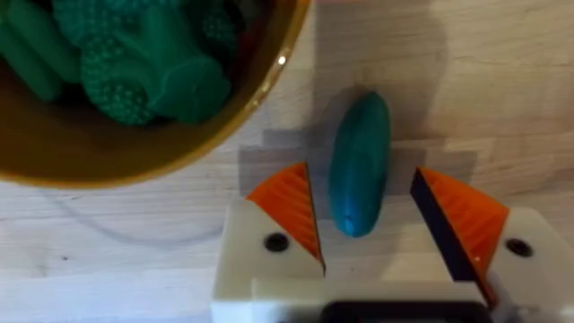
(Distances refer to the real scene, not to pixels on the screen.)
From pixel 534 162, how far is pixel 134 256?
0.278m

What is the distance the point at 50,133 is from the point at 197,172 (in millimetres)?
98

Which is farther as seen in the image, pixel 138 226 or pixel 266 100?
pixel 138 226

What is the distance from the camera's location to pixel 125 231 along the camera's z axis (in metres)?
0.225

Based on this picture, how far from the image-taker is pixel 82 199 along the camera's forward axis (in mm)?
212

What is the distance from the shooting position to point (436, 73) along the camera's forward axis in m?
0.182

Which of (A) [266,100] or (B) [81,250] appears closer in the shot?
(A) [266,100]

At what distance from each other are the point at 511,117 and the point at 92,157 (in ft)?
0.717

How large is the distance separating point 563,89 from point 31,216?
1.113 ft

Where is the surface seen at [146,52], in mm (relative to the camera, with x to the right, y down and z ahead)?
(-40, -33, 95)

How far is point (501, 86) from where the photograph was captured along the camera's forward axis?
0.187 metres

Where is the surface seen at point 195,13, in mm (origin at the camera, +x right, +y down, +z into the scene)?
(-27, -46, 99)

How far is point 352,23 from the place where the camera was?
16.9cm

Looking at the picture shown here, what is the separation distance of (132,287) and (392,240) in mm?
198

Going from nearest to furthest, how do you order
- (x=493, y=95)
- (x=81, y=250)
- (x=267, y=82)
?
(x=267, y=82) < (x=493, y=95) < (x=81, y=250)

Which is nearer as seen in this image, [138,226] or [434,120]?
[434,120]

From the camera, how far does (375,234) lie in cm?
23.3

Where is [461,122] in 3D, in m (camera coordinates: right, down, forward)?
(0.106, -0.025, 0.196)

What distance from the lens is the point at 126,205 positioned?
215 mm

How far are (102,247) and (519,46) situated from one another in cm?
28.8

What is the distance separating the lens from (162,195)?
0.697ft

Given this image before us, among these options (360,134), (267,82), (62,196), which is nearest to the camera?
(267,82)

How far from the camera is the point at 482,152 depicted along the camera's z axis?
205 mm
